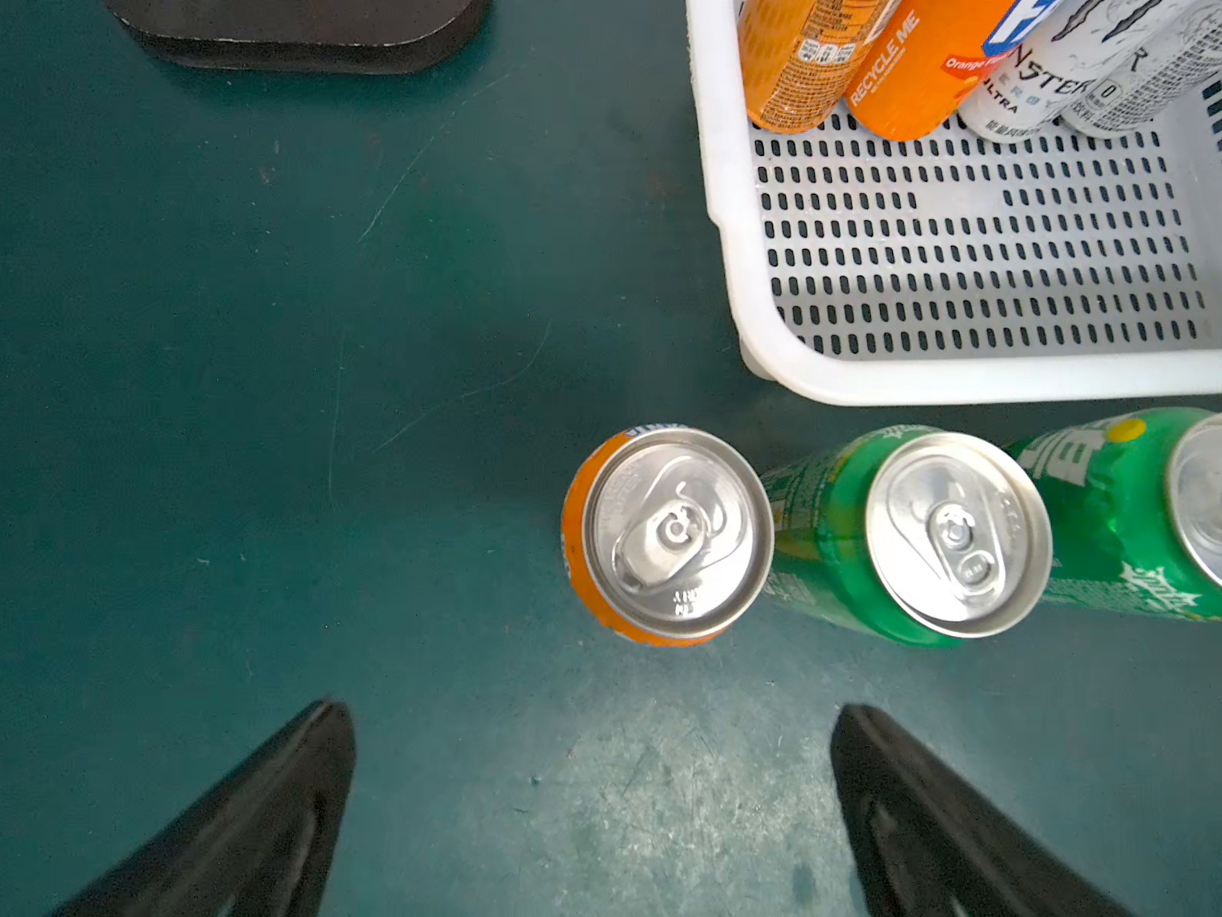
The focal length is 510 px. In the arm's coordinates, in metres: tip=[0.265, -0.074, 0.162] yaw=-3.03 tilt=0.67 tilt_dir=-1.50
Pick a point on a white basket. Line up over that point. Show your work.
White basket: at (949, 269)
Where the gripper would land: (581, 626)
Offset right in the image ≈ 0.200 m
Offset up in the image ≈ 0.174 m
Image right, in the arm's axes = (cos(yaw), sin(yaw)) = (cos(-3.03), sin(-3.03)) = (-0.994, -0.111)
Image up, in the arm's axes = (-sin(yaw), cos(yaw)) = (0.111, -0.994)
Move = offset right × image right + offset up × image up = 0.200 × (-0.994, -0.111) + 0.174 × (0.111, -0.994) = (-0.179, -0.195) m
Goal = tip + move = (0.265, -0.074) + (-0.179, -0.195) = (0.086, -0.269) m
Length of the move = √((-0.179)² + (-0.195)²) = 0.265 m
Lined up to begin with (within 0.02 m)? 0.265 ≥ 0.02, so no
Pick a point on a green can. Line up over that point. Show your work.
Green can: at (1189, 498)
Where the gripper would land: (581, 626)
Offset right in the image ≈ 0.178 m
Offset up in the image ≈ 0.045 m
Image right, in the arm's axes = (cos(yaw), sin(yaw)) = (cos(-3.03), sin(-3.03)) = (-0.994, -0.111)
Image up, in the arm's axes = (-sin(yaw), cos(yaw)) = (0.111, -0.994)
Move = offset right × image right + offset up × image up = 0.178 × (-0.994, -0.111) + 0.045 × (0.111, -0.994) = (-0.172, -0.064) m
Goal = tip + move = (0.265, -0.074) + (-0.172, -0.064) = (0.093, -0.138) m
Length of the move = √((-0.172)² + (-0.064)²) = 0.184 m
Lined up to begin with (within 0.02 m)? 0.184 ≥ 0.02, so no
